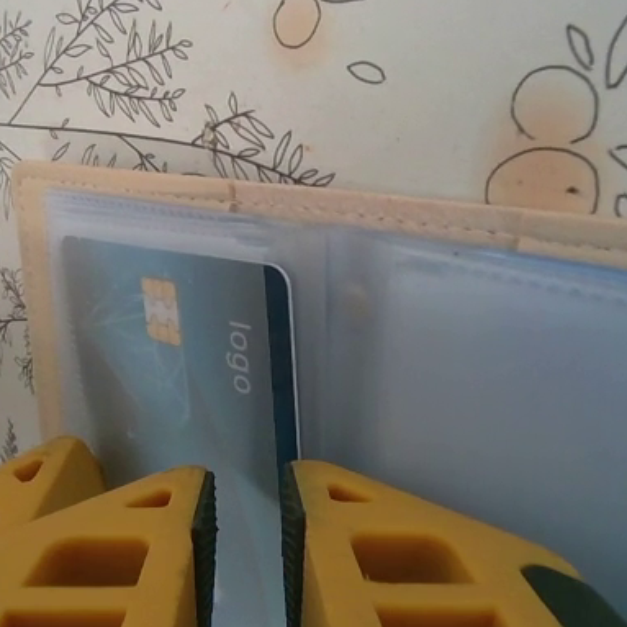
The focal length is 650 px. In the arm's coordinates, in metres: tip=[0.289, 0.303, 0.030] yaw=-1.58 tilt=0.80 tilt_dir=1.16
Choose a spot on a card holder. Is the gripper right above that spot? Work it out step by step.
Card holder: pixel (577, 405)
Spot straight below the gripper: (301, 466)
Gap right in the picture ≈ 0.038 m
Gap up in the picture ≈ 0.019 m
Picture right, in the arm's axes = (cos(yaw), sin(yaw)) = (cos(-1.58), sin(-1.58)) = (-0.009, -1.000)
Picture up, in the arm's axes = (-sin(yaw), cos(yaw)) = (1.000, -0.009)
Move = gap right · picture right + gap up · picture up = 0.038 · (-0.009, -1.000) + 0.019 · (1.000, -0.009) = (0.019, -0.038) m
Goal = tip + move = (0.289, 0.303) + (0.019, -0.038) = (0.308, 0.265) m
Distance to move = √(0.019² + (-0.038)²) = 0.042 m
Lined up (within 0.02 m)? 0.042 ≥ 0.02, so no
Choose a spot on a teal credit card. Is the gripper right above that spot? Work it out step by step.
Teal credit card: pixel (180, 334)
Spot straight below the gripper: (301, 466)
Gap right in the picture ≈ -0.025 m
Gap up in the picture ≈ 0.018 m
Picture right, in the arm's axes = (cos(yaw), sin(yaw)) = (cos(-1.58), sin(-1.58)) = (-0.009, -1.000)
Picture up, in the arm's axes = (-sin(yaw), cos(yaw)) = (1.000, -0.009)
Move = gap right · picture right + gap up · picture up = -0.025 · (-0.009, -1.000) + 0.018 · (1.000, -0.009) = (0.018, 0.025) m
Goal = tip + move = (0.289, 0.303) + (0.018, 0.025) = (0.307, 0.328) m
Distance to move = √(0.018² + 0.025²) = 0.031 m
Lined up (within 0.02 m)? 0.031 ≥ 0.02, so no
